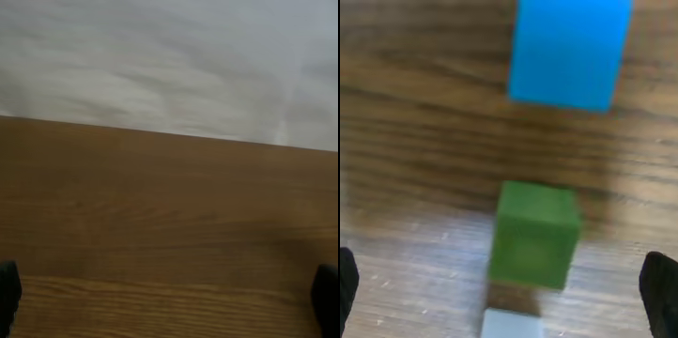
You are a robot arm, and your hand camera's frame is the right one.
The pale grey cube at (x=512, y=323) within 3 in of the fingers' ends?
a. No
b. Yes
b
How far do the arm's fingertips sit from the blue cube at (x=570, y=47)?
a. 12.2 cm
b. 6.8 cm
b
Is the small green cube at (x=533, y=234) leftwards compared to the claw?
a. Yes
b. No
b
